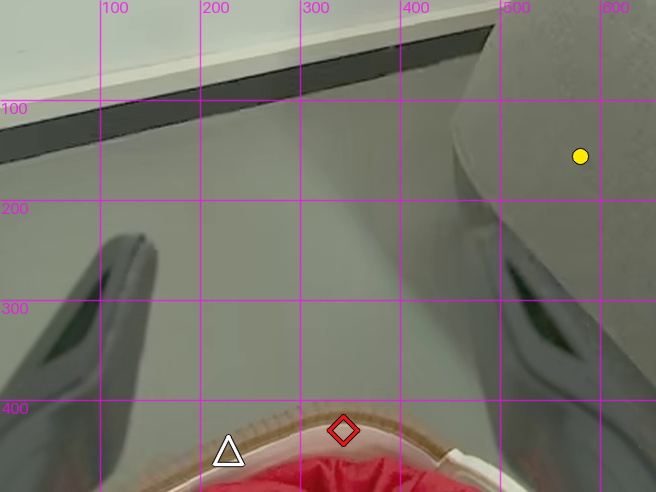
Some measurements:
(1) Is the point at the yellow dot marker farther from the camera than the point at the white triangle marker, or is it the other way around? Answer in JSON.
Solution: {"estimate": "point at the yellow dot marker"}
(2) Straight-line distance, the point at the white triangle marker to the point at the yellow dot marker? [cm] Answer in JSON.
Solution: {"estimate_cm": 29.0}
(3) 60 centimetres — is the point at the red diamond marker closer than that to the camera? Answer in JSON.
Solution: {"estimate": true}
